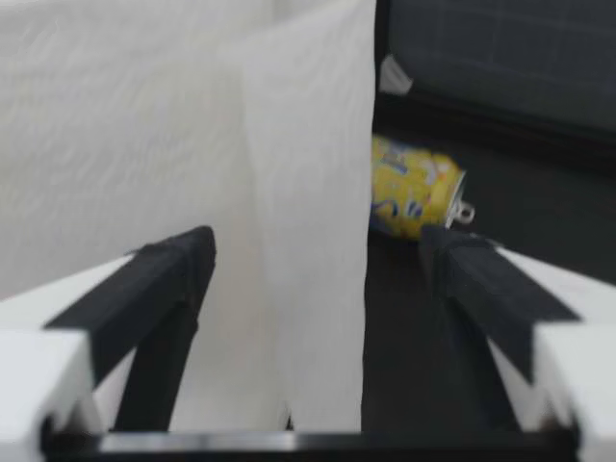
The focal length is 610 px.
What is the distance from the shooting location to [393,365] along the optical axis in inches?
15.35

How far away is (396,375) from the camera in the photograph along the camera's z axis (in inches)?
15.10

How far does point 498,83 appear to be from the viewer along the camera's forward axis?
62.1 cm

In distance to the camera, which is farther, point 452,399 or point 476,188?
point 476,188

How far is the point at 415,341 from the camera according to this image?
0.403 m

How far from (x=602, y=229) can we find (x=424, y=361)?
0.652 ft

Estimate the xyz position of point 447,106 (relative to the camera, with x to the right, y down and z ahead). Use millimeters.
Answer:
(143, -134, 616)

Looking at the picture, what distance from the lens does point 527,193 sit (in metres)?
0.515

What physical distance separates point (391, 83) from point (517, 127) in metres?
0.140

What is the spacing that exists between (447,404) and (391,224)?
135 mm

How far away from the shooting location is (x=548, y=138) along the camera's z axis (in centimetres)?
57.0

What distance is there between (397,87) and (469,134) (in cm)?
10.2

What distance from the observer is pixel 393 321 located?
1.367 feet

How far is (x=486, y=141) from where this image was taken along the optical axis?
1.886 ft

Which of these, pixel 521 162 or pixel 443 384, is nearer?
pixel 443 384

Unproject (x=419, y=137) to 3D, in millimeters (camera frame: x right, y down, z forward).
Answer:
(109, -98, 585)

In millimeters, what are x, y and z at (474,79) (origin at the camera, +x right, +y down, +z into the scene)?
(175, -166, 632)

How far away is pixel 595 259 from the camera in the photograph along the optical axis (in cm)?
45.5

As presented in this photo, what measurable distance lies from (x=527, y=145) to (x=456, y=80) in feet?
0.395

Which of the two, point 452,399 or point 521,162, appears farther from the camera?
point 521,162
